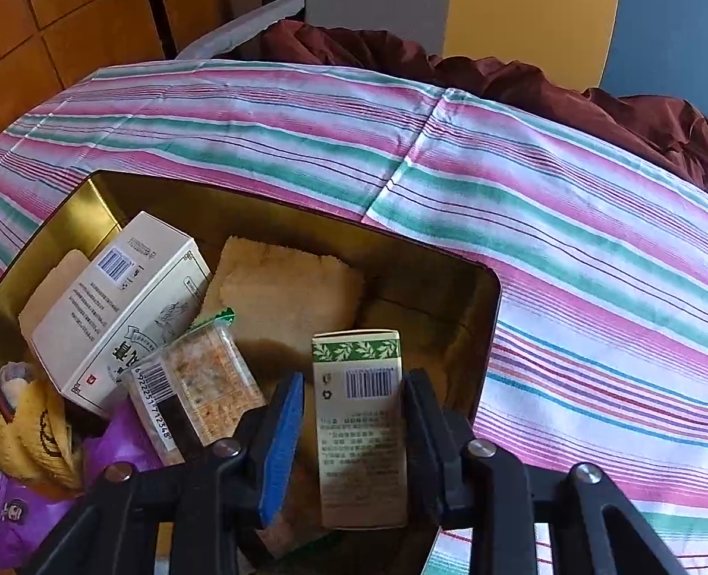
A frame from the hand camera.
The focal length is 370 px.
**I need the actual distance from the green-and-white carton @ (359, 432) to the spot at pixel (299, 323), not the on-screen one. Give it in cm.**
about 5.7 cm

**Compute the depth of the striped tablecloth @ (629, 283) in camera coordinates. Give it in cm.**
about 19.9 cm

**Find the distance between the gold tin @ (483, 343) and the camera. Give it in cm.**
about 12.9 cm

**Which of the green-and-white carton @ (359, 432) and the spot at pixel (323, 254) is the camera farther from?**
the spot at pixel (323, 254)

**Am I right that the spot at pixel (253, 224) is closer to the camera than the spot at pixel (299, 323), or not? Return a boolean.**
false

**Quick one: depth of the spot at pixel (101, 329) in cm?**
about 13.2 cm

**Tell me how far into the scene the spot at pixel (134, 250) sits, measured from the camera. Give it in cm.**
about 15.8 cm

